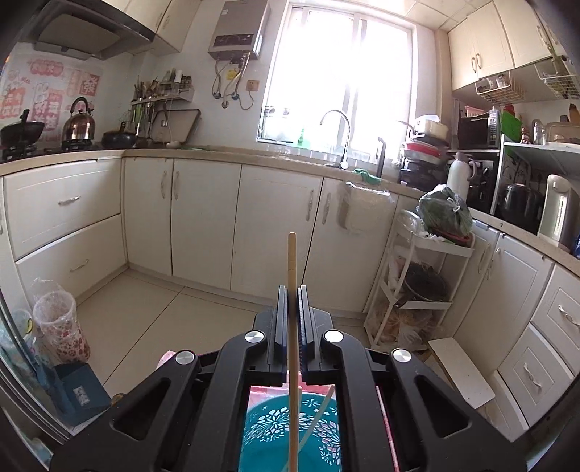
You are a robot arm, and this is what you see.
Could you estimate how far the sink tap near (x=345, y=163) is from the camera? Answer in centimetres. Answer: Roughly 128.9 centimeters
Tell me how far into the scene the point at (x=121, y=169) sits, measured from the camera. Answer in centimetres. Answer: Roughly 97.6 centimeters
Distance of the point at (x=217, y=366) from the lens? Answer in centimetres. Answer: Roughly 6.2 centimeters
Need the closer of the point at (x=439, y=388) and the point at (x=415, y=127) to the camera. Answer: The point at (x=439, y=388)
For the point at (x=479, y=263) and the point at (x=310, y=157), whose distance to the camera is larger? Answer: The point at (x=310, y=157)
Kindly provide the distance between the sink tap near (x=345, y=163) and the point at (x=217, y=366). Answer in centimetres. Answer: Roughly 137.1 centimeters
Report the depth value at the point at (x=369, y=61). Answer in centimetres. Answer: Roughly 123.0 centimeters
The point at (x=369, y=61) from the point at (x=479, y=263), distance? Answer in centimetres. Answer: Roughly 154.9 centimeters
